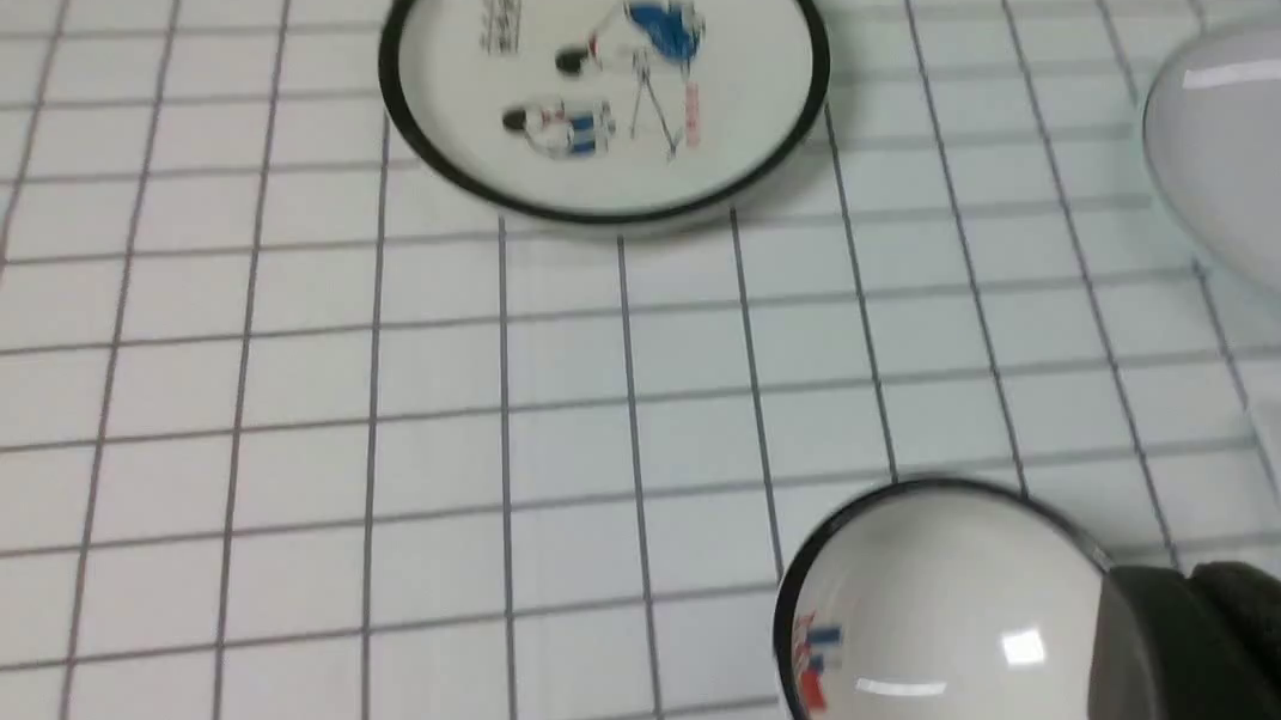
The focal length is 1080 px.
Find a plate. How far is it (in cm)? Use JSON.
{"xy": [603, 55], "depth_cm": 47.9}
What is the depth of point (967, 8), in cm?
51.6
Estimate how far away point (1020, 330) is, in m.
0.435
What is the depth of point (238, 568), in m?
0.372
